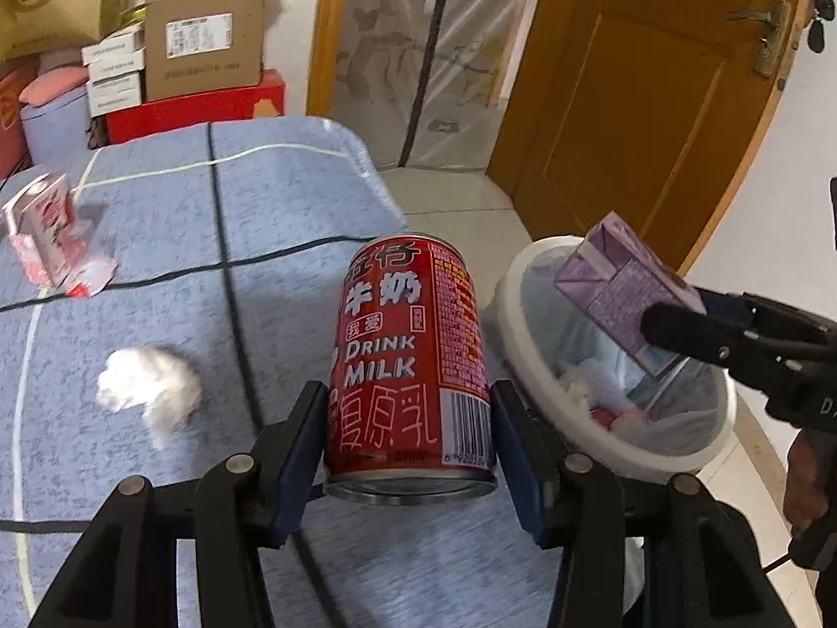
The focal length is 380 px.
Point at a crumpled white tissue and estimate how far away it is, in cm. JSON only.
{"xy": [149, 392], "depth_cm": 13.9}
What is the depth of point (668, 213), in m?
0.70
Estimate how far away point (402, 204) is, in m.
1.34
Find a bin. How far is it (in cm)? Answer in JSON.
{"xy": [547, 402], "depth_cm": 21.5}
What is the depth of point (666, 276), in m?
0.14
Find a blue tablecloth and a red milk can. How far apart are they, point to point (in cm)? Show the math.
Blue tablecloth: at (105, 452), depth ≈ 13.5 cm
Red milk can: at (408, 364), depth ≈ 10.2 cm
Offset across the image ≈ 16.6 cm
Depth offset = 13.5 − 10.2 = 3.3 cm
Distance = √(offset across the image² + depth offset²) = √(16.6² + 3.3²) = 16.9 cm
